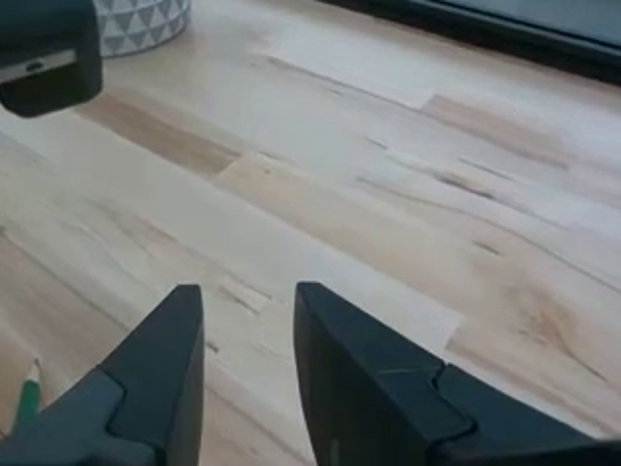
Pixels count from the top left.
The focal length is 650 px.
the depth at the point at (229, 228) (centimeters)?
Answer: It's 33.1 cm away.
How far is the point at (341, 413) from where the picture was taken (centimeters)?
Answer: It's roughly 8.8 cm from the lens.
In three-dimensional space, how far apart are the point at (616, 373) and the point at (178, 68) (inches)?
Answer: Just about 12.4 in.
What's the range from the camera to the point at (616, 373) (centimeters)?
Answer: The depth is 28.4 cm.
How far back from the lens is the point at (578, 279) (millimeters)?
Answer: Estimated at 319 mm.
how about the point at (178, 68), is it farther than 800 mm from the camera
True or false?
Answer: False.
